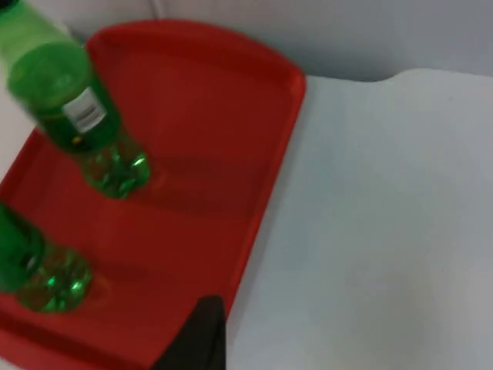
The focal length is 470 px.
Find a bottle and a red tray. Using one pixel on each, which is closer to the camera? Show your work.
Bottle: at (54, 81), depth ~ 30.9 cm
Red tray: at (209, 99), depth ~ 50.3 cm
Depths: 30.9 < 50.3
Answer: bottle
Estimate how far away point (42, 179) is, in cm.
47.5
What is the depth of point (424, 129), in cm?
46.9
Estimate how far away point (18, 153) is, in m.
0.496
